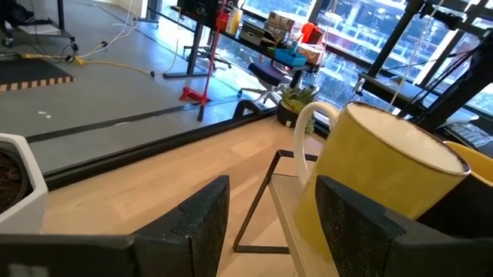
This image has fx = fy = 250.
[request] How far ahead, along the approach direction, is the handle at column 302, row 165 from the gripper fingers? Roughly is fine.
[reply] 0.12 m
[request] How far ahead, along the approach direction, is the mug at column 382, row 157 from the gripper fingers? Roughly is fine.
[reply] 0.04 m
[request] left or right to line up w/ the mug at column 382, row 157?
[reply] right
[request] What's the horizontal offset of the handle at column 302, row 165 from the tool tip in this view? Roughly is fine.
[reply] right 0.04 m
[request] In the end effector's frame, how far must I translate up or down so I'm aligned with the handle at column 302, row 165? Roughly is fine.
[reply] down 0.05 m
